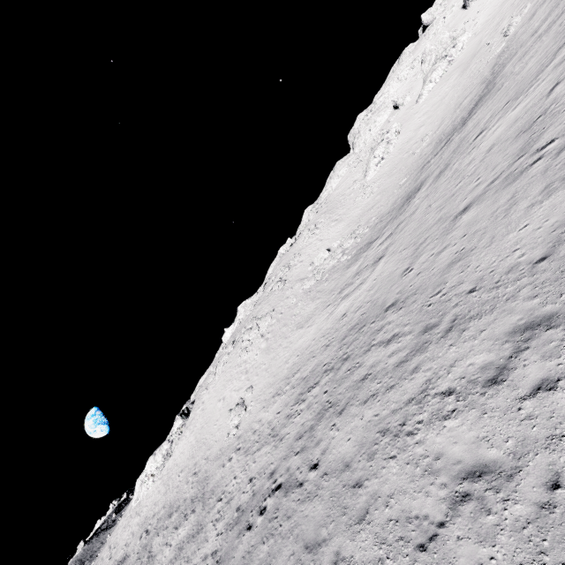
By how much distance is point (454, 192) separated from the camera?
18328 millimetres

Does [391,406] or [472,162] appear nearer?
[391,406]

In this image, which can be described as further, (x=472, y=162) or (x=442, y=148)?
(x=442, y=148)

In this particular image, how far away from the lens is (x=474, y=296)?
10.2 metres

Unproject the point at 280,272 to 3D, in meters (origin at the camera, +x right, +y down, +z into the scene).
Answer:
(-0.38, -1.74, 48.50)

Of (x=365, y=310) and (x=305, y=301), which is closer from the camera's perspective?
(x=365, y=310)

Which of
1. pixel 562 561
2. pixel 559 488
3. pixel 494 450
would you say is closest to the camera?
pixel 562 561

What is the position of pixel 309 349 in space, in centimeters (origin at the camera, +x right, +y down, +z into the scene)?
(232, 575, 2438)

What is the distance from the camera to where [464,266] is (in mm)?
11953

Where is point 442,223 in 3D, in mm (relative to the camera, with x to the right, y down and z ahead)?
(9483, -3474, 16719)

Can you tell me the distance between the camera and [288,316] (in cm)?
3425

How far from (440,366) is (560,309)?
3489 millimetres

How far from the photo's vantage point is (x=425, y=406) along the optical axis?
28.4 feet

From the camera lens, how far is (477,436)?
6695mm

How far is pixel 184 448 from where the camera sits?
3681 cm

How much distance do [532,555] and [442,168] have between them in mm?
26188

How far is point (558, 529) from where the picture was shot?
179 inches

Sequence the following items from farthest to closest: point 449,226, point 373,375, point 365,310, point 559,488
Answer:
point 365,310 → point 449,226 → point 373,375 → point 559,488

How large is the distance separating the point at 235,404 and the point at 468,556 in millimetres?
28485

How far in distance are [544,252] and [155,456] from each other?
4829cm

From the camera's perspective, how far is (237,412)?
92.7 ft

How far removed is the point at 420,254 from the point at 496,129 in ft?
35.3

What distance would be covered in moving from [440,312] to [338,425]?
21.0 feet
